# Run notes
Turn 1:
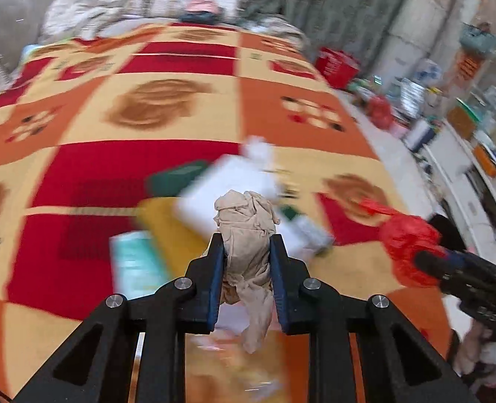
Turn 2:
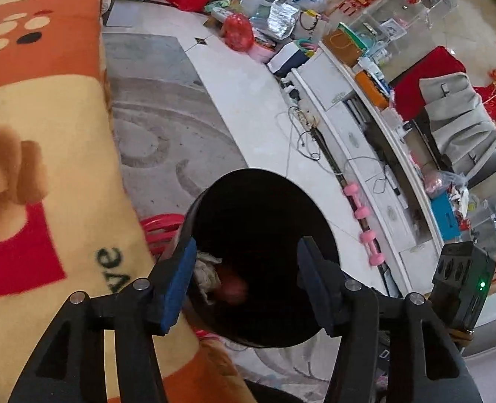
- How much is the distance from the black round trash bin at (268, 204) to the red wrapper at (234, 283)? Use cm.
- It comes to 12.5 centimetres.
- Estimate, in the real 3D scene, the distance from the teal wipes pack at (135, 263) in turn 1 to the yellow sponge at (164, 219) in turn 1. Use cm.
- ~5.2 centimetres
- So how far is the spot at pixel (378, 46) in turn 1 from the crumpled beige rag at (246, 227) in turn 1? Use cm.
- Estimated: 269.8 centimetres.
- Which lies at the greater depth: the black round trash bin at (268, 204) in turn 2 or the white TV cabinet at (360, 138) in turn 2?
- The white TV cabinet is the farther one.
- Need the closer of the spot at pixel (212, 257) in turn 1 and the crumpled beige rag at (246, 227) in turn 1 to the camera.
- The spot at pixel (212, 257) in turn 1 is in front.
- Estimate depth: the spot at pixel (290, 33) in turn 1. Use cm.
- Estimated at 103.2 centimetres.
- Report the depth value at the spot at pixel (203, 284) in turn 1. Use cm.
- 8.1 centimetres from the camera.
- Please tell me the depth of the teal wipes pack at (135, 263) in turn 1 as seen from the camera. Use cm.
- 18.7 centimetres.
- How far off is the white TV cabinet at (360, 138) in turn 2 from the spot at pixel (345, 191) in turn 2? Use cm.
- The distance is about 36.8 centimetres.
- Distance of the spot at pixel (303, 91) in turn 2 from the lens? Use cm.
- Close to 146.8 centimetres.
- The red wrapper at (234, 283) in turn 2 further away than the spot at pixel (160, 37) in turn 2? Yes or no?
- no
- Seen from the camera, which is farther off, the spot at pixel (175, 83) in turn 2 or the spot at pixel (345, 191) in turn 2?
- The more distant is the spot at pixel (345, 191) in turn 2.
